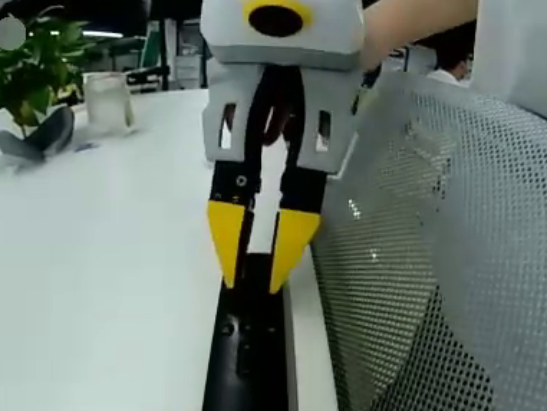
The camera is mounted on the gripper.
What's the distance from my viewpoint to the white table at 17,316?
14.3cm.
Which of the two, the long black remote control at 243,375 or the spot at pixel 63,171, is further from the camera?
The spot at pixel 63,171 is the farther one.
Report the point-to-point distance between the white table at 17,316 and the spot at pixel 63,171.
Estimated: 31.3cm.
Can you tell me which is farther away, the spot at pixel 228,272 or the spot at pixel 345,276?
The farther one is the spot at pixel 345,276.
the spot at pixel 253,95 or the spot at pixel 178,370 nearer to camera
The closer one is the spot at pixel 178,370.
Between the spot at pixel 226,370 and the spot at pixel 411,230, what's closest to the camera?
Closer: the spot at pixel 226,370
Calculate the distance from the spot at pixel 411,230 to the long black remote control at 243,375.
I get 14.8cm.
